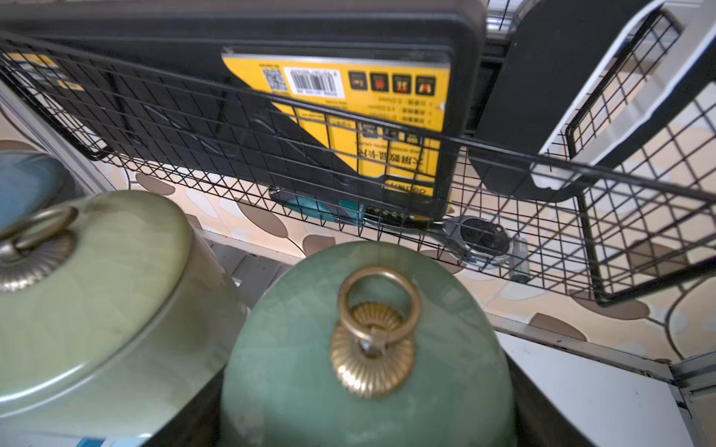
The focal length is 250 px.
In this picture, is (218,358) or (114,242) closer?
(114,242)

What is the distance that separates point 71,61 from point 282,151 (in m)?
0.100

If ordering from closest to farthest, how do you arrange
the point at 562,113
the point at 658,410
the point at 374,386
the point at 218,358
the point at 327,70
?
1. the point at 374,386
2. the point at 327,70
3. the point at 218,358
4. the point at 562,113
5. the point at 658,410

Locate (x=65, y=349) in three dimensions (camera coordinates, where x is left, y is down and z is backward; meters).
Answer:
(0.084, 0.034, -0.071)

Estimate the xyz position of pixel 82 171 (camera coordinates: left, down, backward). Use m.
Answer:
(0.589, -0.091, -0.523)

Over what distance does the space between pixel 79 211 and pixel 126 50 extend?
0.063 meters

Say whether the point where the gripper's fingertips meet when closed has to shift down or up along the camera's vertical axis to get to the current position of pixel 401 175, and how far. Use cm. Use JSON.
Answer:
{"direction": "up", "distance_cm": 6.9}

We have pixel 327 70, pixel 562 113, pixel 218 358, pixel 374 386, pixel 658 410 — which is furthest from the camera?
pixel 658 410

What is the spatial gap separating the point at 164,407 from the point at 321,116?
12.4 cm

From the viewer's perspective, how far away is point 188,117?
12.5 cm

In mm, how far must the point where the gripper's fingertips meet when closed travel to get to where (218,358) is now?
68

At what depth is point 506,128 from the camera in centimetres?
14.9

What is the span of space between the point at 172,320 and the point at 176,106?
9.4 cm

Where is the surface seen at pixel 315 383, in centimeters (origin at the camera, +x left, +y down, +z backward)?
(1.2, 3.9, -6.4)

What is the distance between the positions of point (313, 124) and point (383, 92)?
0.033m

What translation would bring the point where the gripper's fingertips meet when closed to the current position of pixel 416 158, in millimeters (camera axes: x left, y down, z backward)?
(-21, -74, -10)

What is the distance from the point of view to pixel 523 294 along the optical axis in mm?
398

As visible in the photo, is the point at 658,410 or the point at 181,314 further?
the point at 658,410

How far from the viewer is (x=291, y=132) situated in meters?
0.112

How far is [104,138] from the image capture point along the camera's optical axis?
164 mm

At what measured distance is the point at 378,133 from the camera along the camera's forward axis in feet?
0.326

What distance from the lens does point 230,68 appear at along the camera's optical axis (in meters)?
0.095

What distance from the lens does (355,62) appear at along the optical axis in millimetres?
82

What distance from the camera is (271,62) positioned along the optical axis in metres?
0.089

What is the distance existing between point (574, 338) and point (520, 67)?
0.498 m

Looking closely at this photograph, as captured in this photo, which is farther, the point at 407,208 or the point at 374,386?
the point at 407,208

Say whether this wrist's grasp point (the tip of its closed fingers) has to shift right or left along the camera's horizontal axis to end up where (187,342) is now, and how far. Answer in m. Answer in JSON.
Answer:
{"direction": "left", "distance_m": 0.066}
